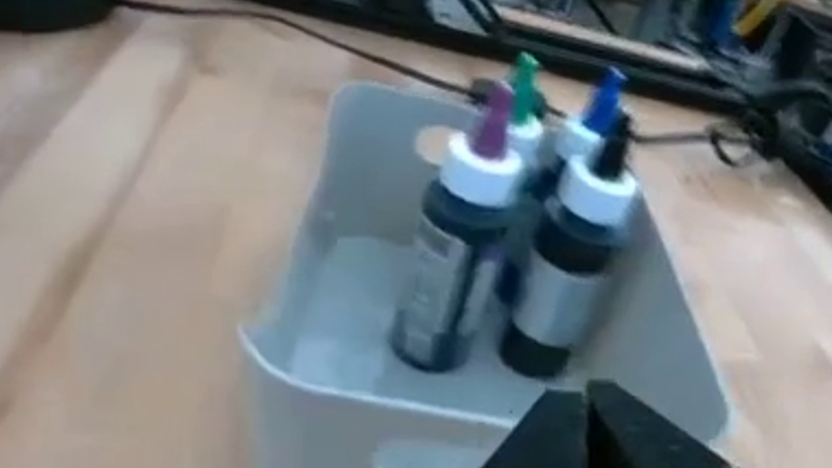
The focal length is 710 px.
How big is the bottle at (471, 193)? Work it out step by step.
Actual size ≈ 11.7 cm
Endpoints: (424, 368), (502, 83)
Apparent size = √((502 − 424)² + (368 − 83)²) = 295 px
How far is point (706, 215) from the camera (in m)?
0.51
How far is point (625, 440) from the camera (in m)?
0.08
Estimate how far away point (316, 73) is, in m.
0.50
